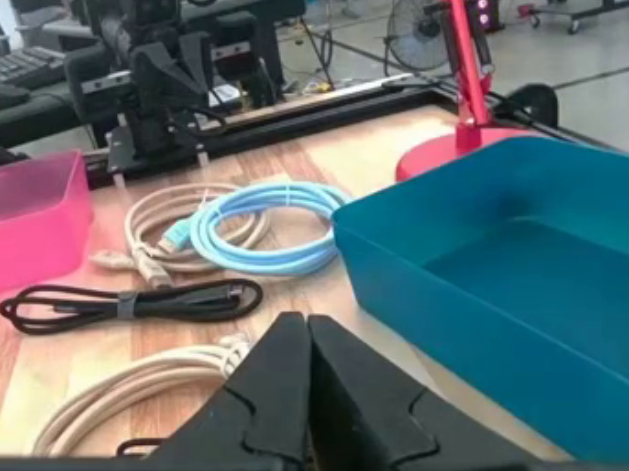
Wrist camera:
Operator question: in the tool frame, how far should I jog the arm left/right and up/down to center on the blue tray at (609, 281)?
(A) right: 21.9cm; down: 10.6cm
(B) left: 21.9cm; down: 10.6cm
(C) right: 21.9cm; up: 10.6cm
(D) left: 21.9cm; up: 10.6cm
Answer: (A) right: 21.9cm; down: 10.6cm
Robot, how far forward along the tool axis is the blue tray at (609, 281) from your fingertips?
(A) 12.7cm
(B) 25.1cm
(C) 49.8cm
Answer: (B) 25.1cm
